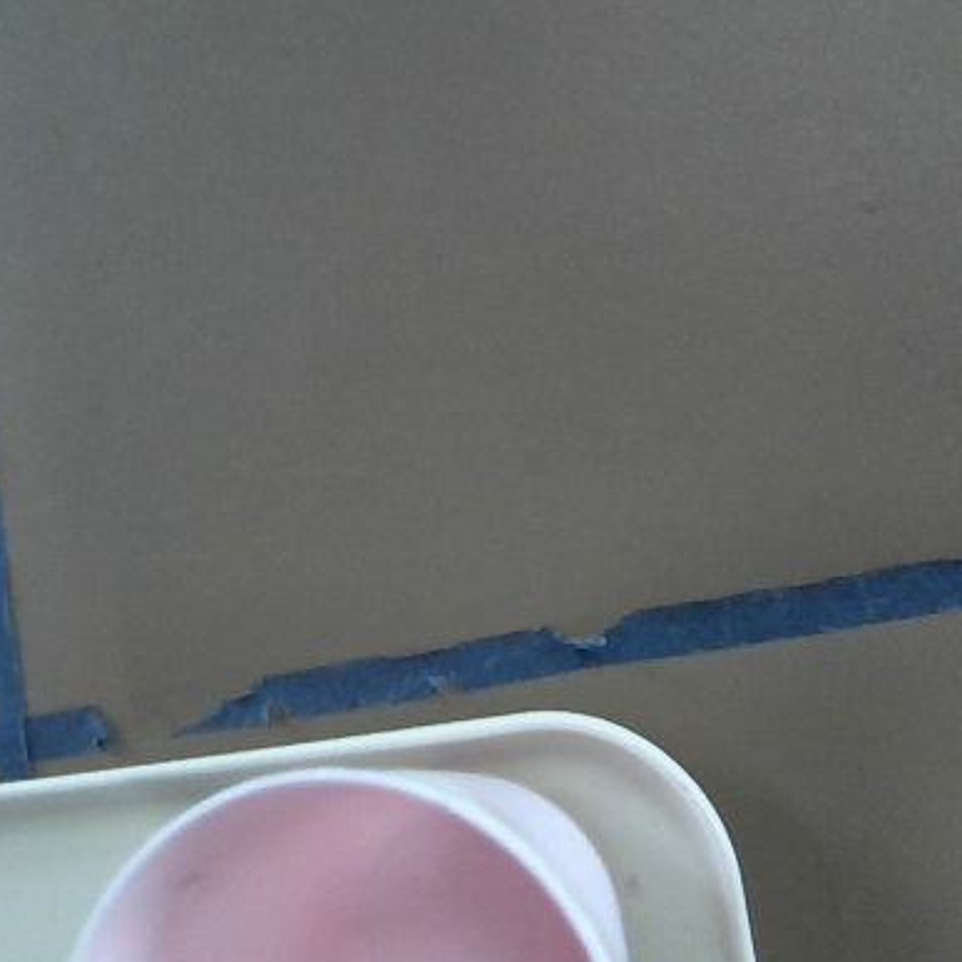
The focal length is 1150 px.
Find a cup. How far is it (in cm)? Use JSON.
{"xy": [319, 898], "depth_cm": 21.2}
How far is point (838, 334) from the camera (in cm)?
22.8
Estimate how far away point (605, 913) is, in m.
0.22
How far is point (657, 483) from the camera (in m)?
0.23
